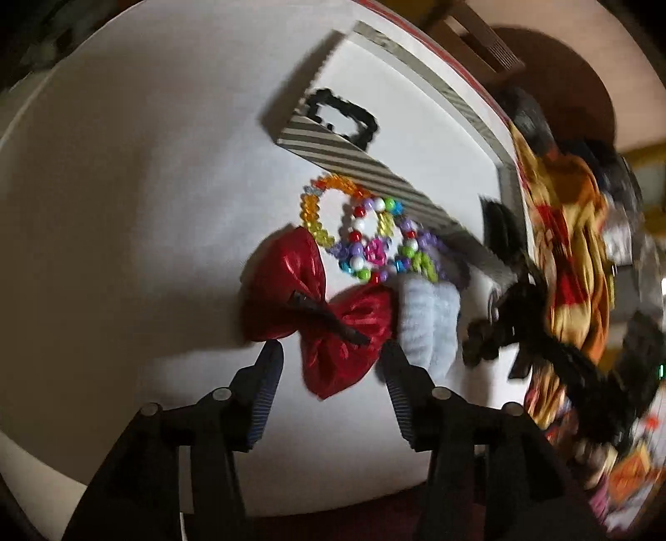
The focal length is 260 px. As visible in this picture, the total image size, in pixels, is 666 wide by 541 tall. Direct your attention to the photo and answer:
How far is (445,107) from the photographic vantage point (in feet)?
0.91

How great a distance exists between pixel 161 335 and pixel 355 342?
0.365ft

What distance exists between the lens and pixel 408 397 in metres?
0.08

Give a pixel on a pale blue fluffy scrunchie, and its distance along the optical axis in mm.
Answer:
(428,321), 161 mm

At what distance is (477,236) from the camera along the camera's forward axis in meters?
0.27

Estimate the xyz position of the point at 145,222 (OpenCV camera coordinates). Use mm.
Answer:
(-107, -33, 113)

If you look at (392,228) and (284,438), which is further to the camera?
(392,228)

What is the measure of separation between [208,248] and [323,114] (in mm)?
140

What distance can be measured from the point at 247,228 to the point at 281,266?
0.03 m

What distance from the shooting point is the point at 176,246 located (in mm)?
122

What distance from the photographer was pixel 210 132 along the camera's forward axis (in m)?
0.14

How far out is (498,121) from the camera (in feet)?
1.43

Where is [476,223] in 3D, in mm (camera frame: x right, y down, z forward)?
(172, -67, 269)

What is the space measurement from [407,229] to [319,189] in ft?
0.26

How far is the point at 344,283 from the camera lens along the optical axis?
171 mm

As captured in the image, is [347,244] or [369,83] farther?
[369,83]

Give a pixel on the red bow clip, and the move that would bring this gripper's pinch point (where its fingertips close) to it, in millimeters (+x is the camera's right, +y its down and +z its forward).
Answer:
[320, 312], offset (-7, -17, 8)

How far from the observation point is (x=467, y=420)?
61mm

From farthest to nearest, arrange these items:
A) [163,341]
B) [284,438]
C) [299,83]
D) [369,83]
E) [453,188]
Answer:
[453,188], [369,83], [299,83], [284,438], [163,341]
